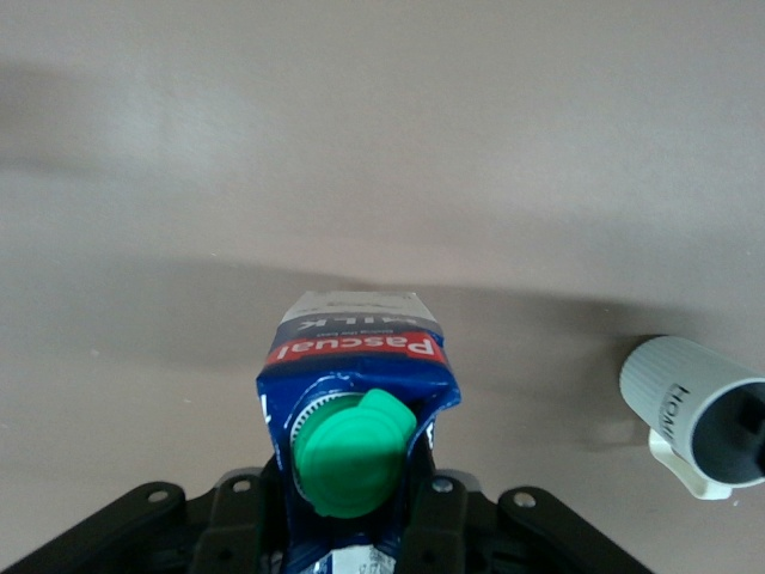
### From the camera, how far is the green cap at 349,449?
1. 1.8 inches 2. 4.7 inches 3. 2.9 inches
2. 4.7 inches

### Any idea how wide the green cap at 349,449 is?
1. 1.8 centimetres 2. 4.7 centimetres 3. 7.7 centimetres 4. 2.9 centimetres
4. 2.9 centimetres

